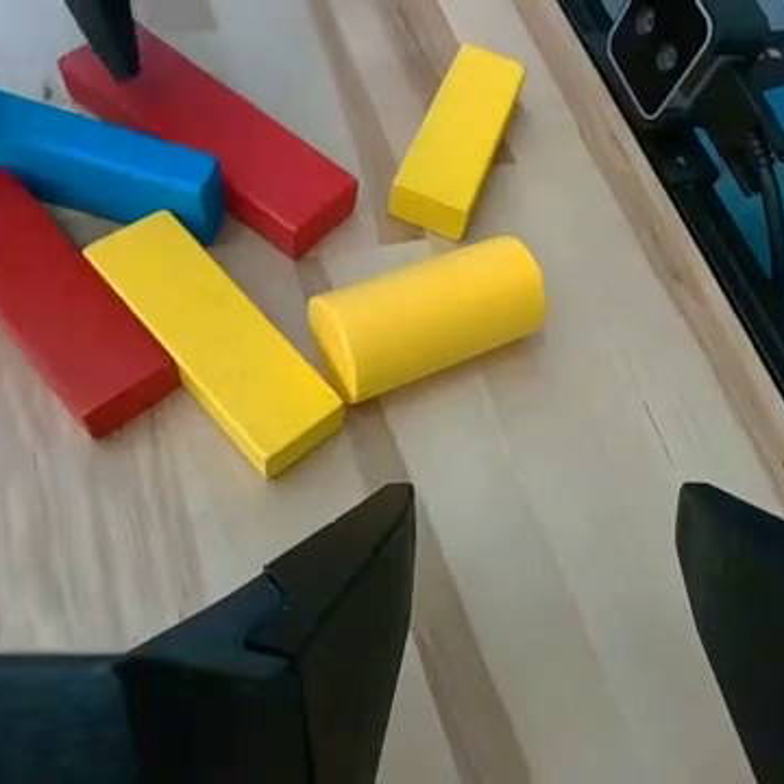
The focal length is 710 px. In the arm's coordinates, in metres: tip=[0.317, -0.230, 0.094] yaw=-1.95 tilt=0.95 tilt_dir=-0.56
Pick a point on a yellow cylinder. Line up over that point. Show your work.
Yellow cylinder: at (427, 316)
Where the gripper would land: (447, 647)
Error right in the picture ~ -0.014 m
Error up in the picture ~ 0.074 m
Picture right, in the arm's axes = (cos(yaw), sin(yaw)) = (cos(-1.95), sin(-1.95)) = (-0.370, -0.929)
Picture up, in the arm's axes = (-sin(yaw), cos(yaw)) = (0.929, -0.370)
Move = error right * picture right + error up * picture up = -0.014 * (-0.370, -0.929) + 0.074 * (0.929, -0.370) = (0.074, -0.014) m
Goal = tip + move = (0.317, -0.230) + (0.074, -0.014) = (0.391, -0.244) m
Length of the move = sqrt(0.074**2 + (-0.014)**2) = 0.075 m
Lined up to begin with (within 0.02 m)? 0.075 >= 0.02, so no
